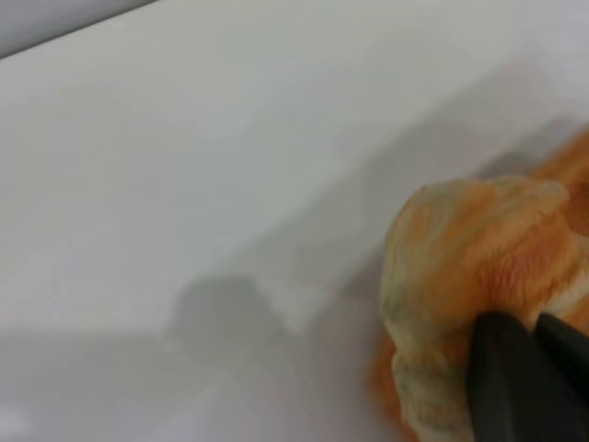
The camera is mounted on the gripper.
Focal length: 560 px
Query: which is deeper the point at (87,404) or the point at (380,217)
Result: The point at (380,217)
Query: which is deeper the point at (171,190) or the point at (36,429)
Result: The point at (171,190)
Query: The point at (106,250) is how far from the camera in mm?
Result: 323 mm
